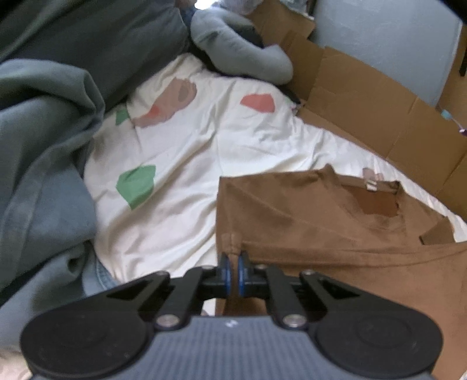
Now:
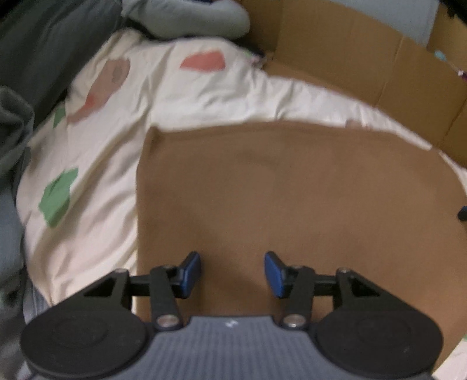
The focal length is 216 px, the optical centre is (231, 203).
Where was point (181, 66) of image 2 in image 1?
[241, 102]
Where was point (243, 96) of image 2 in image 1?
[287, 137]
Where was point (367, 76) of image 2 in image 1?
[383, 131]
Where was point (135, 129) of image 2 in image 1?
[205, 146]
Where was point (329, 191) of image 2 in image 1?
[349, 218]
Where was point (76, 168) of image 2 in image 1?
[153, 165]
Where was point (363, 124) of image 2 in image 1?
[376, 172]
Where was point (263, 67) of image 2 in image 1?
[297, 114]
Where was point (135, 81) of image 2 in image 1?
[202, 105]
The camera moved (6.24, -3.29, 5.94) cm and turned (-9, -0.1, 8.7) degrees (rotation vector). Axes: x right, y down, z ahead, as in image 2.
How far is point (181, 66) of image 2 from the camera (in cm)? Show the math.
Same point in image 1: (241, 102)
Lens distortion: too large to triangulate
Depth ≈ 27.2 cm
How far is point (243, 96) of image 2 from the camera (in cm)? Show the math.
Same point in image 1: (287, 137)
Lens distortion: too large to triangulate
Depth ≈ 29.4 cm
